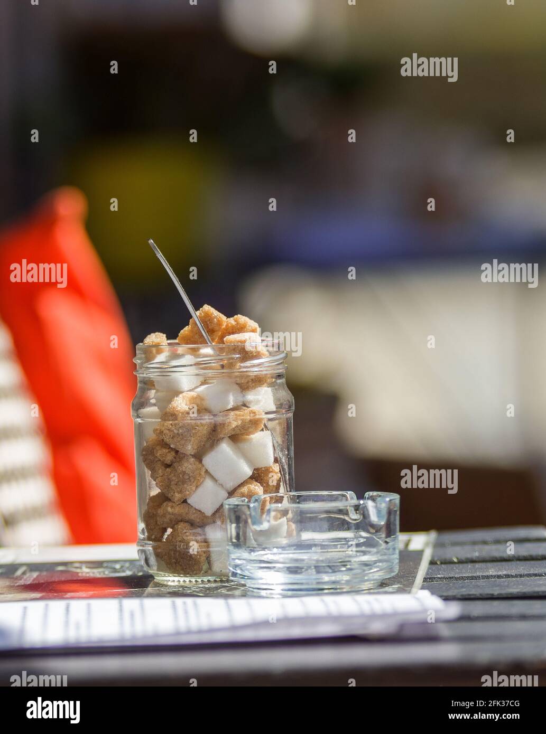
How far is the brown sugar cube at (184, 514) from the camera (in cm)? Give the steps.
Edge pixels: (156, 517), (212, 517)
Physical size: about 2.7 cm
Size in the image = 212 - 156 = 56 px
Focal length: about 2240 px
Depth = focal length * physical size / size in the image = 2240 * 2.7 / 56 = 108.0 cm
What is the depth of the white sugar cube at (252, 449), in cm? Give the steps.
Edge pixels: (231, 440), (269, 432)
Physical size: about 1.9 cm
Size in the image = sqrt((269 - 231)^2 + (440 - 432)^2) = 39 px
Depth = focal length * physical size / size in the image = 2240 * 1.9 / 39 = 109.1 cm
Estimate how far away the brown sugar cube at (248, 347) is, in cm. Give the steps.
Edge pixels: (223, 339), (268, 356)
Physical size: about 2.3 cm
Size in the image = sqrt((268 - 223)^2 + (356 - 339)^2) = 48 px
Depth = focal length * physical size / size in the image = 2240 * 2.3 / 48 = 107.3 cm
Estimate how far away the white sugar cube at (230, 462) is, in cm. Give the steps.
Edge pixels: (212, 448), (242, 483)
Physical size: about 2.2 cm
Size in the image = sqrt((242 - 212)^2 + (483 - 448)^2) = 46 px
Depth = focal length * physical size / size in the image = 2240 * 2.2 / 46 = 107.1 cm
